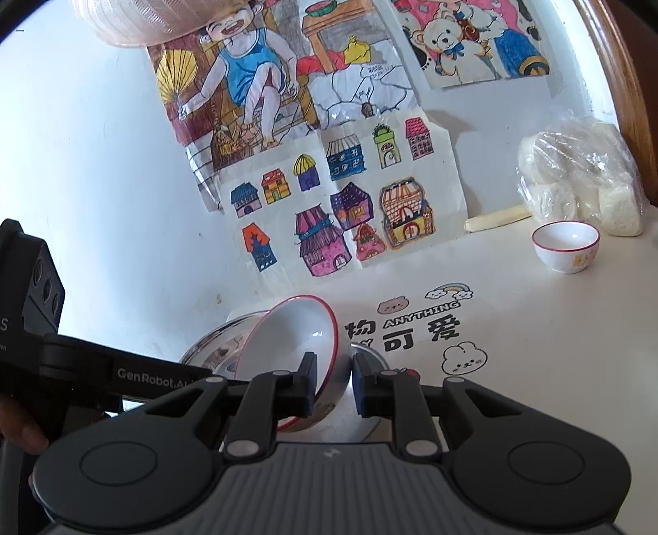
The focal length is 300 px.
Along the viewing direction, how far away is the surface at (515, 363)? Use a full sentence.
The range from the camera to the surface at (515, 363) is 21.1 cm.

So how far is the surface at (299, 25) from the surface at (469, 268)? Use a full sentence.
The surface at (299, 25) and the surface at (469, 268) sit about 44.5 cm from each other.

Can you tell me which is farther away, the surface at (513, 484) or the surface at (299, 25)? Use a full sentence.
Looking at the surface at (513, 484) and the surface at (299, 25), the one further back is the surface at (299, 25).

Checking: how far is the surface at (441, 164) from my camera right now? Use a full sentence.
From the lens, the surface at (441, 164) is about 42.8 cm away.

